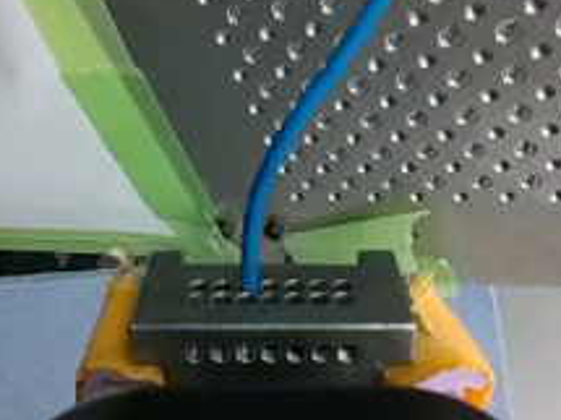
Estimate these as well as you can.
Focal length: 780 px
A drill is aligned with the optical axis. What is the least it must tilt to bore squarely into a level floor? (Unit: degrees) 55
